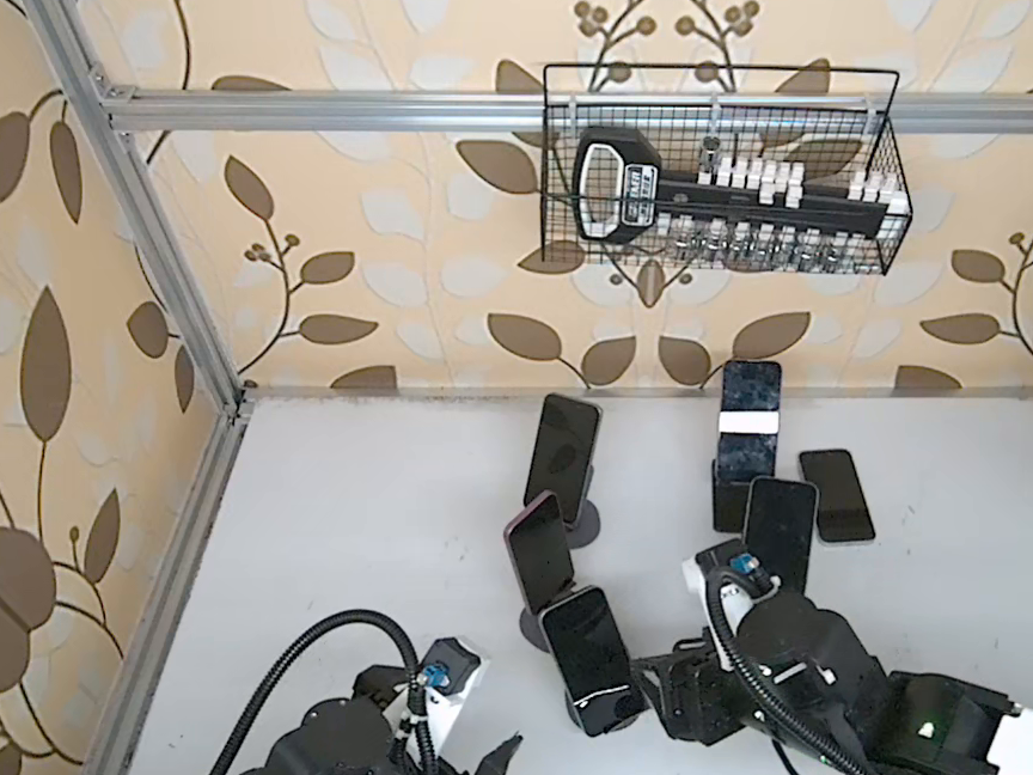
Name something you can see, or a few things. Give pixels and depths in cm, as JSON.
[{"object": "back right phone", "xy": [751, 392], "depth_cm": 103.0}, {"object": "back left phone", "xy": [566, 435], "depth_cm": 100.1}]
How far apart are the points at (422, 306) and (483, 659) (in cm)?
64.7
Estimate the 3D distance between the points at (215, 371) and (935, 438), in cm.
99.0
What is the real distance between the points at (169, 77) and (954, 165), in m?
0.862
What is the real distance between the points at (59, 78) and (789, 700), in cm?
93.0
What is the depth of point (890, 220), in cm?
85.2
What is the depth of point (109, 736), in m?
0.973
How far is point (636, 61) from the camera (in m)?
0.912
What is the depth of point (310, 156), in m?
0.998
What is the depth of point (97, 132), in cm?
94.2
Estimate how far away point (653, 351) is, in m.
1.222
